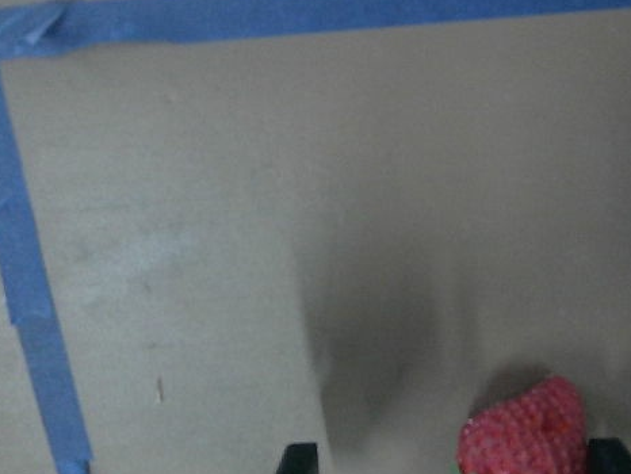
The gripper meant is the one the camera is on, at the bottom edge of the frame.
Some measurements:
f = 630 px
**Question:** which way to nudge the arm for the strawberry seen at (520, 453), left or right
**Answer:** Right

